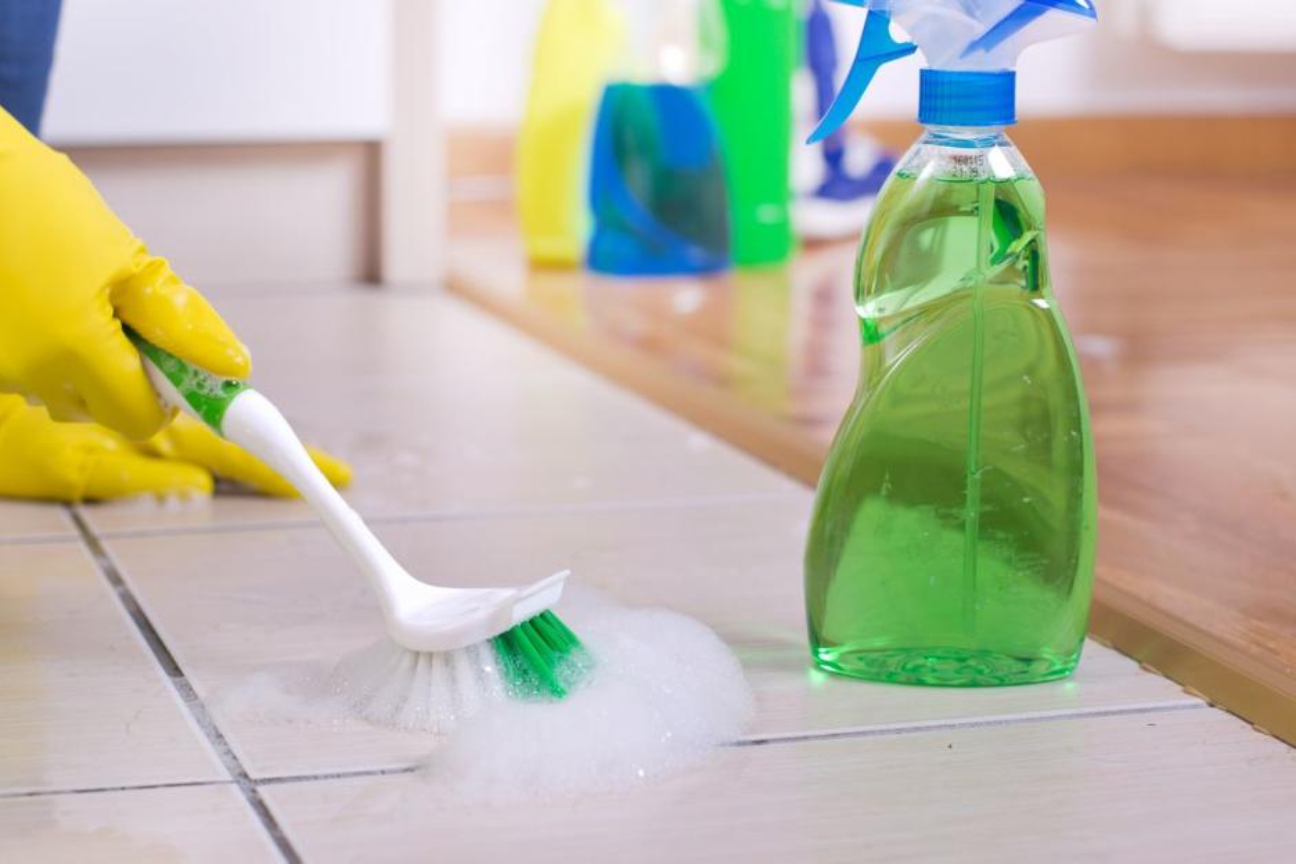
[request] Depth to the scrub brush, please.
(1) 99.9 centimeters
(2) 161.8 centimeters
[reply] 1
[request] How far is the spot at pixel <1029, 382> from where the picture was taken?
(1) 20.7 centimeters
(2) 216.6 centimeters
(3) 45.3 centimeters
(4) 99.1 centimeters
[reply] 4
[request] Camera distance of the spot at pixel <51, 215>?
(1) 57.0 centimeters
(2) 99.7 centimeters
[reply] 2
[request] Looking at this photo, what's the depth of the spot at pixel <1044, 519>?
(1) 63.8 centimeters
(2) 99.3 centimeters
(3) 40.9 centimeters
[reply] 2
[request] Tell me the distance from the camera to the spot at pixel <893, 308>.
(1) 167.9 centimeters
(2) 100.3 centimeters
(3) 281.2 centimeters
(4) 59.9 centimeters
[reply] 2
